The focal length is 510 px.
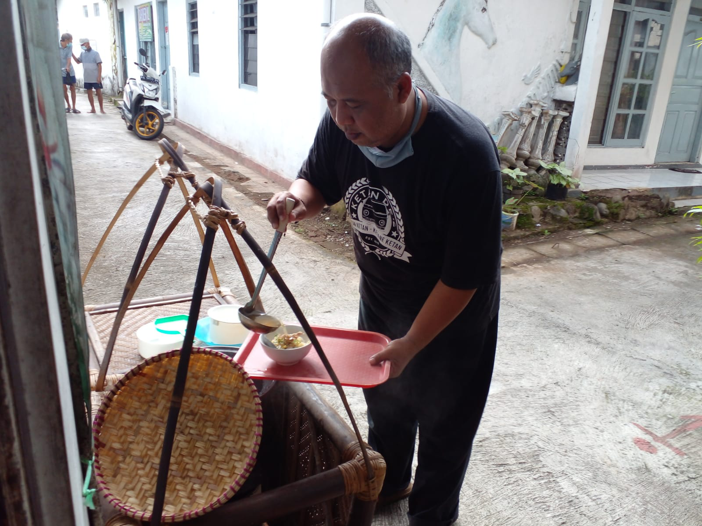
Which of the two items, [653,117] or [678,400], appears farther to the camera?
[653,117]

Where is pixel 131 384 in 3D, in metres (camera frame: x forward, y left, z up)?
(1.25, 0.54, -0.30)

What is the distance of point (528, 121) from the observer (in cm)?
559

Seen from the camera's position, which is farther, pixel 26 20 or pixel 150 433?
pixel 150 433

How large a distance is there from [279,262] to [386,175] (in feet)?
9.28

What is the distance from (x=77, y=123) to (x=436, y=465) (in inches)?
416

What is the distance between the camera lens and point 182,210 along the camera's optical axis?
144 cm

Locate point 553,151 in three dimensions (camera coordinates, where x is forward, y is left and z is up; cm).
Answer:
(597, -238, 131)

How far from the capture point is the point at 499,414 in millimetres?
2531

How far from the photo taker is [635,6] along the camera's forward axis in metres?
6.33

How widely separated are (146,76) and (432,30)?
255 inches

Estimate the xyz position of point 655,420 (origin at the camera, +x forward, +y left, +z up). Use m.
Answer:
(2.56, -1.54, -0.79)

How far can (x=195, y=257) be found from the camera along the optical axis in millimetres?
4199

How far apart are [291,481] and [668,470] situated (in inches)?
67.8

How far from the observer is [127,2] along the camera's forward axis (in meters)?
13.0

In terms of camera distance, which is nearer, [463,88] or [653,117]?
[463,88]

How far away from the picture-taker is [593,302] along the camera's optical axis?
12.6 ft

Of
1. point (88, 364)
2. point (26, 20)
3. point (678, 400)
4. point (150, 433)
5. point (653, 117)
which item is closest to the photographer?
point (26, 20)

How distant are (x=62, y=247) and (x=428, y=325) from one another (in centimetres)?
97

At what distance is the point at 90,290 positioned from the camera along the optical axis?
137 inches

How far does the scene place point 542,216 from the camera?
211 inches

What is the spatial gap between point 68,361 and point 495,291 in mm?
1225

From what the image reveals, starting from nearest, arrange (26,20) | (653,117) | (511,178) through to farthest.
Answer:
(26,20) → (511,178) → (653,117)
